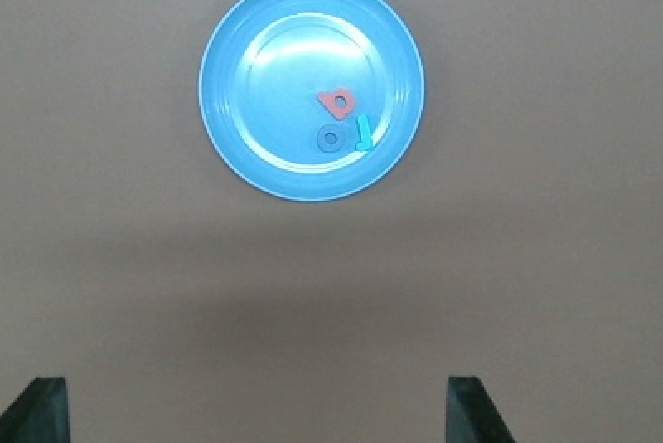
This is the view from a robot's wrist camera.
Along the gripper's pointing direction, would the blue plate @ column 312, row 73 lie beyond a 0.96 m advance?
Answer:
No.
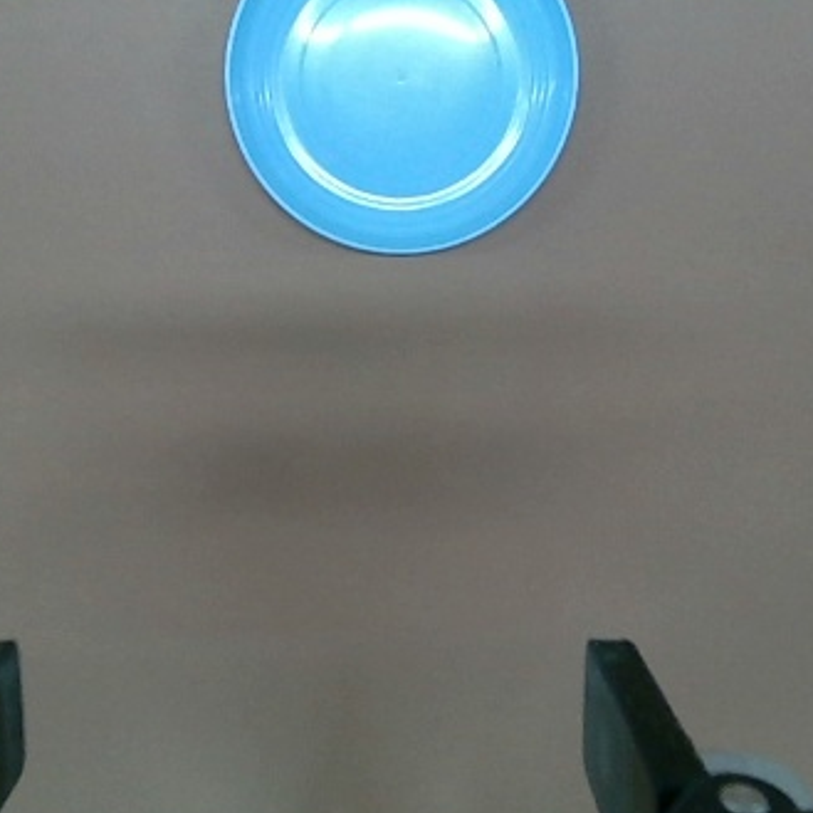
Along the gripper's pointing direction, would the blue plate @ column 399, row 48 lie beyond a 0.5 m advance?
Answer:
No.
